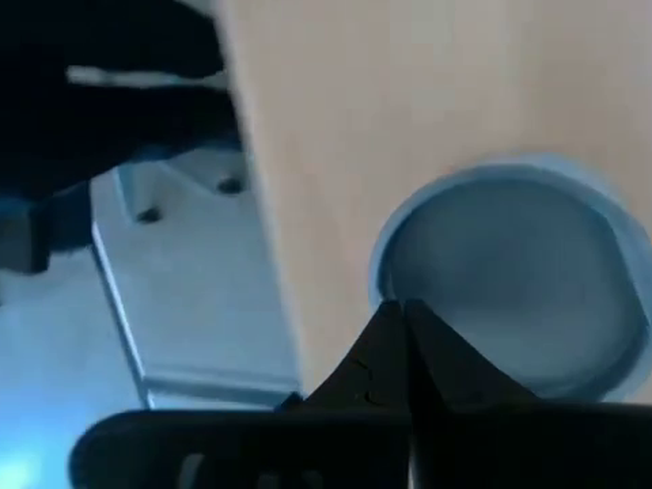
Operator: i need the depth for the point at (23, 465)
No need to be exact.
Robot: About 264 cm
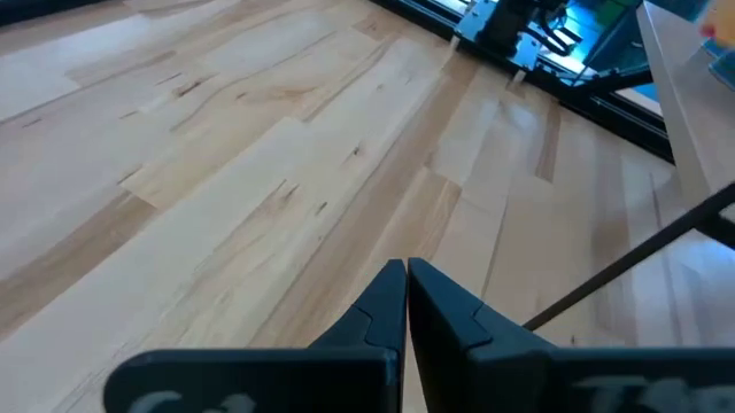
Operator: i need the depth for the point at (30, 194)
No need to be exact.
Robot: About 23 cm
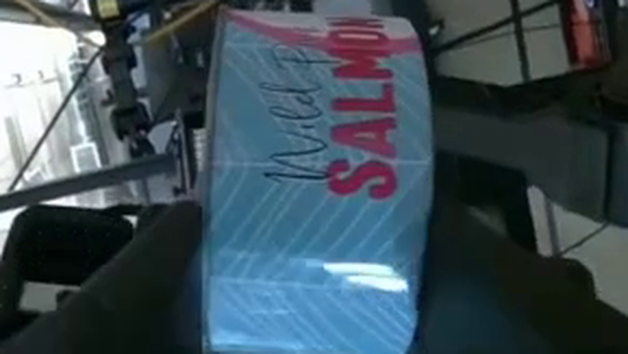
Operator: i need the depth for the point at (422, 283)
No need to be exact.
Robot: About 10 cm
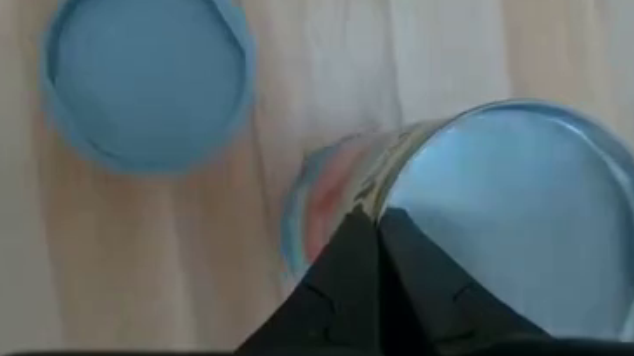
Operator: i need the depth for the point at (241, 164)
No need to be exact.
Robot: About 20 cm
